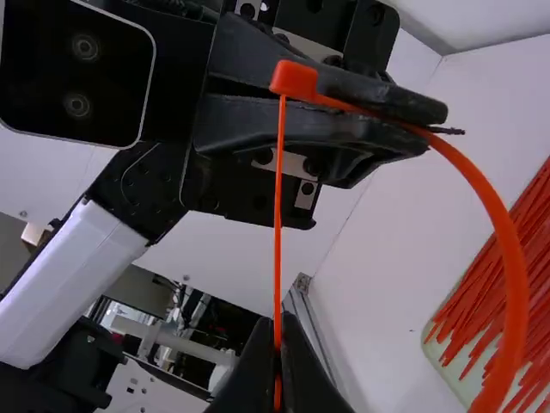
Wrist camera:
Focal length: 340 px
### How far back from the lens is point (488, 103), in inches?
about 22.4 inches

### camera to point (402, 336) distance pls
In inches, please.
about 20.5 inches

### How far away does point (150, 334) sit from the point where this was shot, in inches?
about 45.2 inches

